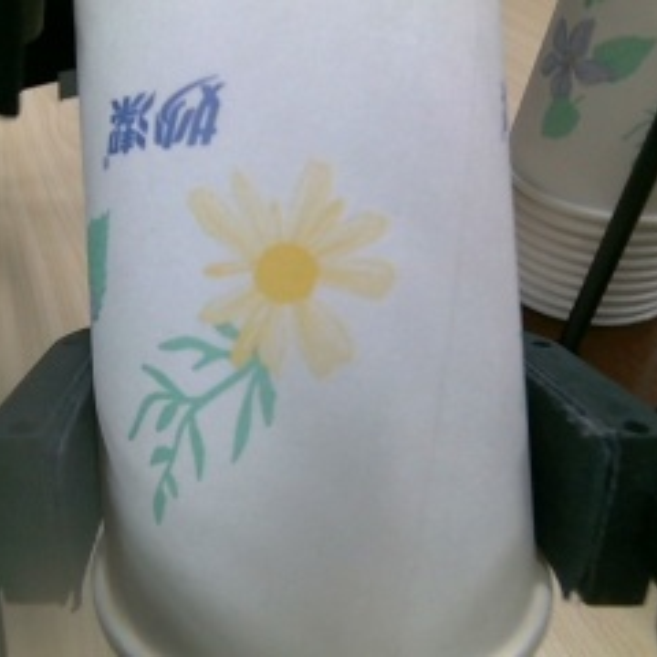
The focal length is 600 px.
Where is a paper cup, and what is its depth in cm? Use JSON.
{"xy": [307, 349], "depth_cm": 5.2}
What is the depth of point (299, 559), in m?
0.05
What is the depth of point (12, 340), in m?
0.25
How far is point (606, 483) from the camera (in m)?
0.06
